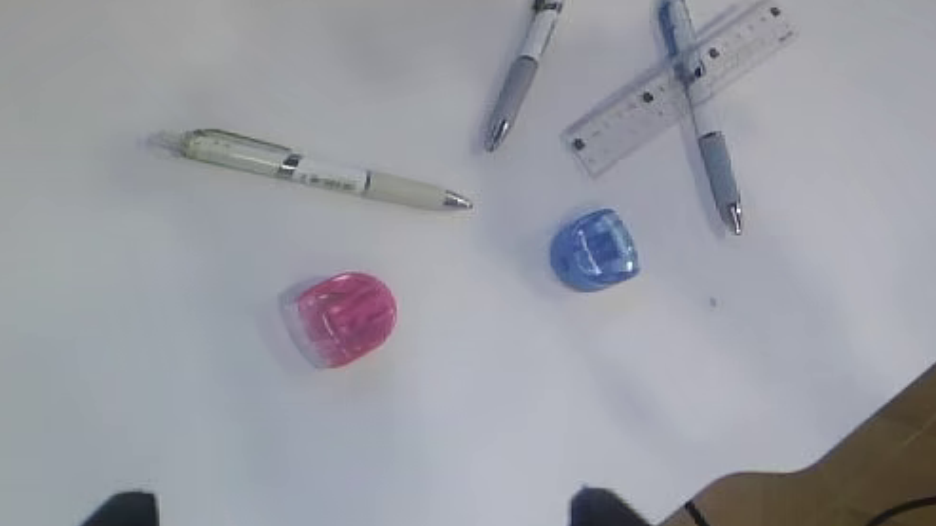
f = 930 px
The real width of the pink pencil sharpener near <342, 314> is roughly 4.7 cm.
